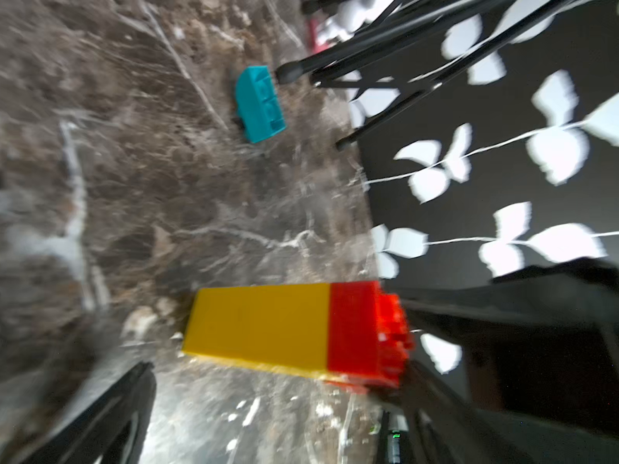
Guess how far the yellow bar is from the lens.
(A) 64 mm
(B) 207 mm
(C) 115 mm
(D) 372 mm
(C) 115 mm
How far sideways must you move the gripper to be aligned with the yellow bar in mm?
left 7 mm
